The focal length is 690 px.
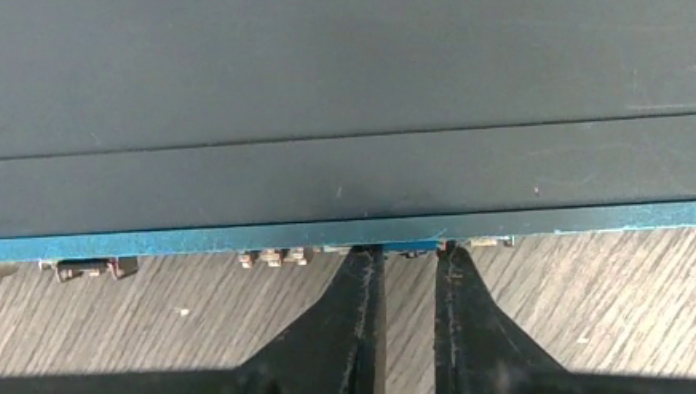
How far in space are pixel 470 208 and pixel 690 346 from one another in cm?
7.9

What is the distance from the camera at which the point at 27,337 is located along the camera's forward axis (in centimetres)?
19.3

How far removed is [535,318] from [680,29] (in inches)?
3.15

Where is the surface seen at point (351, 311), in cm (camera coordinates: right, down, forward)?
(0.1, 1.7, 10.2)

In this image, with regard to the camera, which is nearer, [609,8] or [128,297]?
[609,8]

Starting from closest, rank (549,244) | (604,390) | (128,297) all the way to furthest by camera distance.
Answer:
(604,390) < (549,244) < (128,297)

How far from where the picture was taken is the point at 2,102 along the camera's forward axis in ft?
0.464

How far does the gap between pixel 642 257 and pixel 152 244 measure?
0.368 ft

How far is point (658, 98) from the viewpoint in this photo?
0.119 metres

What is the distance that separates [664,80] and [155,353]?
141 mm

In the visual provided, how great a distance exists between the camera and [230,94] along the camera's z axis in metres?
0.133

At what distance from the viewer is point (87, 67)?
13.8cm

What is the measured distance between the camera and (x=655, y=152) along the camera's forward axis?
0.392 ft

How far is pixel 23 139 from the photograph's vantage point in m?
0.141

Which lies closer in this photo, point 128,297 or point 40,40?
point 40,40

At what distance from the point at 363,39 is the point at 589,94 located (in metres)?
0.043

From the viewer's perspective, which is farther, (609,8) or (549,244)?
(549,244)

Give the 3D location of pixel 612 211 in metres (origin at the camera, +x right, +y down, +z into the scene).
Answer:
(0.048, 0.003, 0.122)

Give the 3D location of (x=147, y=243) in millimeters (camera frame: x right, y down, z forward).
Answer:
(-38, 9, 139)

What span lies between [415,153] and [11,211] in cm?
8.1

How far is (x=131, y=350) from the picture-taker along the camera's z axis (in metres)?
0.188

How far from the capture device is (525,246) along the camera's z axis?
16.7 centimetres

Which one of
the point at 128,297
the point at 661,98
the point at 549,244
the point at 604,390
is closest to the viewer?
the point at 604,390
